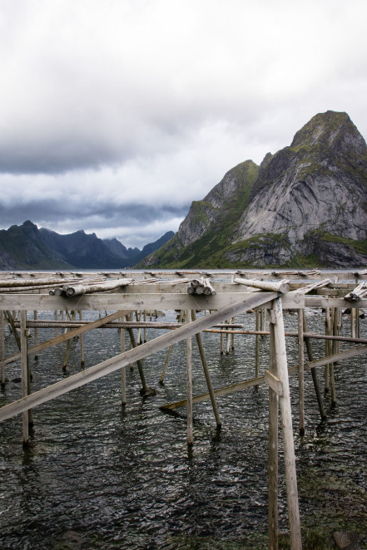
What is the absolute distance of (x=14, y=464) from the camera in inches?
430

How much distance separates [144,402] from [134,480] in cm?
591

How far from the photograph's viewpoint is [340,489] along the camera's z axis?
942 centimetres

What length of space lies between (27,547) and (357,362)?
68.5 ft

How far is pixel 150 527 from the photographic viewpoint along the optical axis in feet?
27.1

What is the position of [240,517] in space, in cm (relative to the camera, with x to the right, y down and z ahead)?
(141, 597, 853)

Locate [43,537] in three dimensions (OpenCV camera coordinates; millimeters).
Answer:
(-3194, 6029, 7939)

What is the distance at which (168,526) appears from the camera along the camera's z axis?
8.28 meters

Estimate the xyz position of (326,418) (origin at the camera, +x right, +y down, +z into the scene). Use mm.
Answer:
(5730, 5764, 13903)

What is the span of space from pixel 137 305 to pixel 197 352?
18875 mm

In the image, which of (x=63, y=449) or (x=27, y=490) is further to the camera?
(x=63, y=449)

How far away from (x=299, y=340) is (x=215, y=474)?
5605 mm

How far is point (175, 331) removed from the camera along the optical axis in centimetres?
734

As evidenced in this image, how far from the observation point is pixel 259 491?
31.2ft

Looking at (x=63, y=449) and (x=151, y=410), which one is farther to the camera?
(x=151, y=410)

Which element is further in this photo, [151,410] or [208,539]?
[151,410]

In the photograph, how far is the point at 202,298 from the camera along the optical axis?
770 cm

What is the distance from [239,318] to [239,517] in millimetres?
35446

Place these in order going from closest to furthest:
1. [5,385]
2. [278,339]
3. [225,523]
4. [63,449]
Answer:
[278,339] < [225,523] < [63,449] < [5,385]

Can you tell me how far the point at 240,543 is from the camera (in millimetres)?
7679

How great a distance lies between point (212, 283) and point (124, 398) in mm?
7353

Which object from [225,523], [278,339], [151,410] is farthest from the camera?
[151,410]

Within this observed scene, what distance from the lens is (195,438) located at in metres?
12.5
